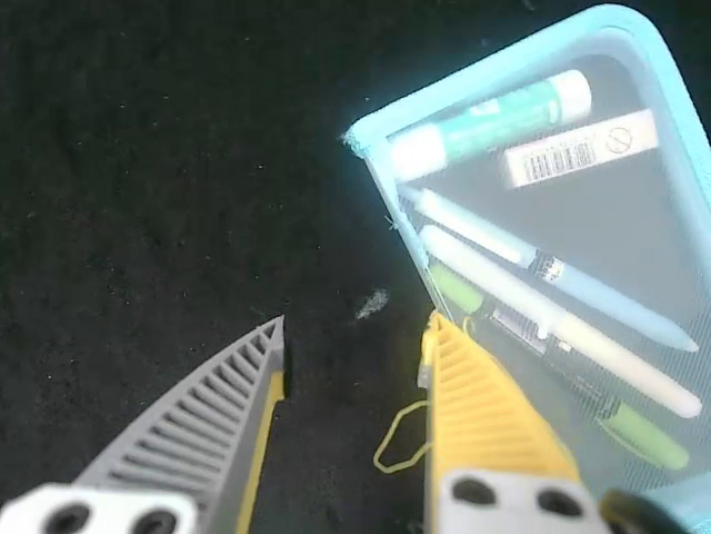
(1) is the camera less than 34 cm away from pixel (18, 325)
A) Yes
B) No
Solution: A
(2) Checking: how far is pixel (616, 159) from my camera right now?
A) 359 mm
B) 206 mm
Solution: B
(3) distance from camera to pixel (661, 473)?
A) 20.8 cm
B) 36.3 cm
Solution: A
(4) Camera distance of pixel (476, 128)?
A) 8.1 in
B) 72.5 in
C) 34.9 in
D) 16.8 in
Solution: A
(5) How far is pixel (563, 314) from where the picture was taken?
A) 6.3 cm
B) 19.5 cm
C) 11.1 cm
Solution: B
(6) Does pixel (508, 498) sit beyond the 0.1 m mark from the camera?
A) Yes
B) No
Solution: B
